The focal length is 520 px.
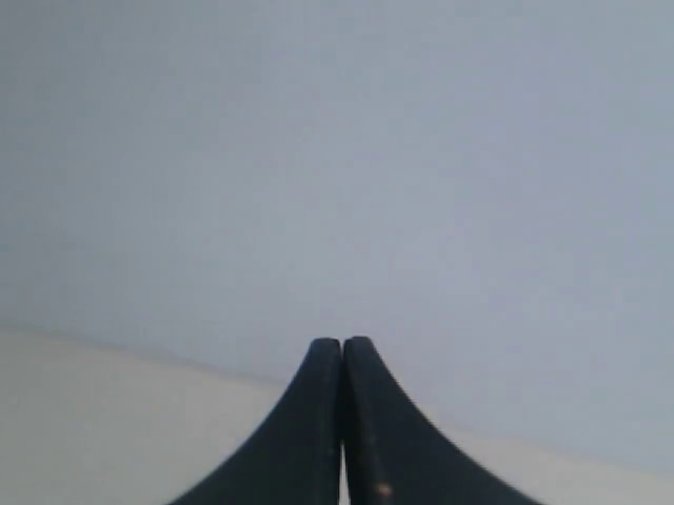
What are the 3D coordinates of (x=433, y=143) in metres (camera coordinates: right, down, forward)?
(0.094, -0.085, 0.497)

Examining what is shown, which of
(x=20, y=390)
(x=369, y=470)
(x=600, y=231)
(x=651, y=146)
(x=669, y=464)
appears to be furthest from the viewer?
(x=20, y=390)

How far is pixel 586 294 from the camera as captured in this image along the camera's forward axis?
1.733ft

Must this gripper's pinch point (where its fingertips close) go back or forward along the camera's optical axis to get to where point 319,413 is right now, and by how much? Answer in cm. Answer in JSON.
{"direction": "back", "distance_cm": 3.7}

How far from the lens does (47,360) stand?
2.301ft

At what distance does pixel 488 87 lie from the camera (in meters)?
0.464

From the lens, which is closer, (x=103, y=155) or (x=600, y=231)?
(x=600, y=231)

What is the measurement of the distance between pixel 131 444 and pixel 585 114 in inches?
22.61

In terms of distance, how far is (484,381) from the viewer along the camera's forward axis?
1.958 ft

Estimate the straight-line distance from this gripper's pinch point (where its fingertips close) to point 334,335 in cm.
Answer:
50.9

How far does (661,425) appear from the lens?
0.566 metres

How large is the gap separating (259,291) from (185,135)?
199mm

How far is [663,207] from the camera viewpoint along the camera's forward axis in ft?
1.560

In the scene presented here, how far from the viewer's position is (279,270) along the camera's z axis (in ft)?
1.981

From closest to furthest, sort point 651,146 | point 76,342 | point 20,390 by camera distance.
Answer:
point 651,146, point 20,390, point 76,342

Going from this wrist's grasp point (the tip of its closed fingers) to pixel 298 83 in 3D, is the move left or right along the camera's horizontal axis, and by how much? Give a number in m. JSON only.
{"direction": "left", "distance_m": 0.038}

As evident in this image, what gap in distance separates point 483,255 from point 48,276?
56.2 cm

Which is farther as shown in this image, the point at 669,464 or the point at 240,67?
the point at 669,464

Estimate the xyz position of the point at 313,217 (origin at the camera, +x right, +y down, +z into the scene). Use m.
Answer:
(-0.024, -0.017, 0.563)

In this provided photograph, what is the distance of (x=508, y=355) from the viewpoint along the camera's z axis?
1.891ft

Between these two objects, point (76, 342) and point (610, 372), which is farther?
point (76, 342)

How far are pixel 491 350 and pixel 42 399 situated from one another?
53.5 centimetres

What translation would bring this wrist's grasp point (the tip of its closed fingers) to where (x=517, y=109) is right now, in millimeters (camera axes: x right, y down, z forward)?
(161, -143, 346)

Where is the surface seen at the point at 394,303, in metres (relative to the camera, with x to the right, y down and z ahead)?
(0.066, 0.080, 0.583)

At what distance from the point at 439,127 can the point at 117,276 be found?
0.446 meters

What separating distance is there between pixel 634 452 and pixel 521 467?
0.124 meters

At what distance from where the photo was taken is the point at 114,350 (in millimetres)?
725
